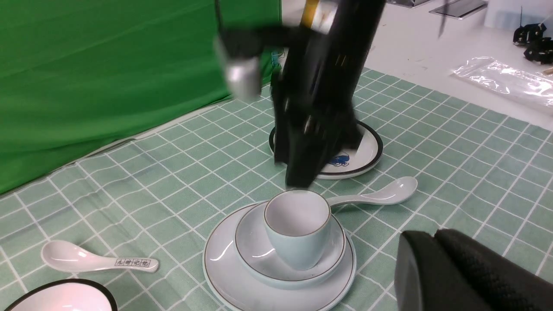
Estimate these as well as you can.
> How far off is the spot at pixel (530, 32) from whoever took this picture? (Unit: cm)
108.9
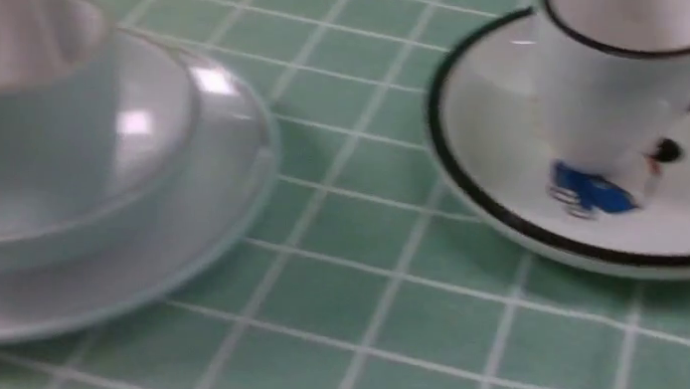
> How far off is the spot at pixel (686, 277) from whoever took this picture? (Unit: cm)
33.8
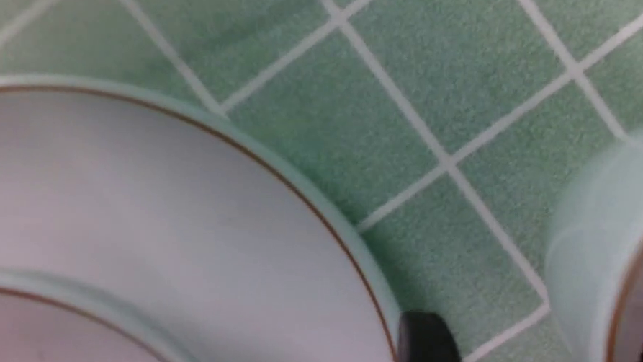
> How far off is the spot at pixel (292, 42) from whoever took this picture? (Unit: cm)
16.7
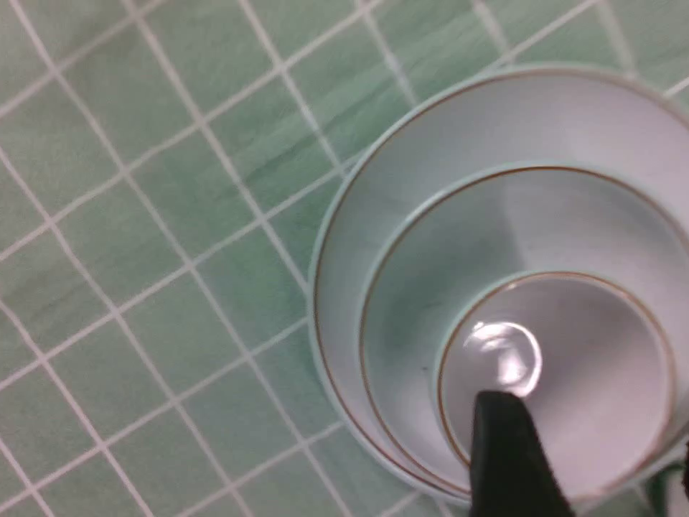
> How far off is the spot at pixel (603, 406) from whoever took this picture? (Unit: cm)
21.4
